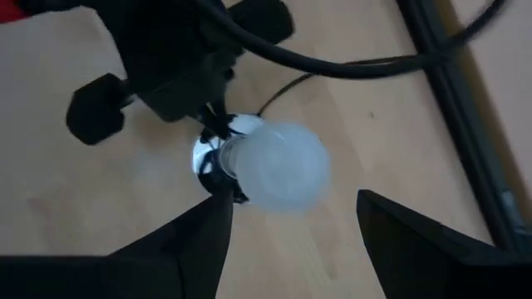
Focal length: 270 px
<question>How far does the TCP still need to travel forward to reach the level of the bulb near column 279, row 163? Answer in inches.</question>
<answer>1.9 inches more.</answer>
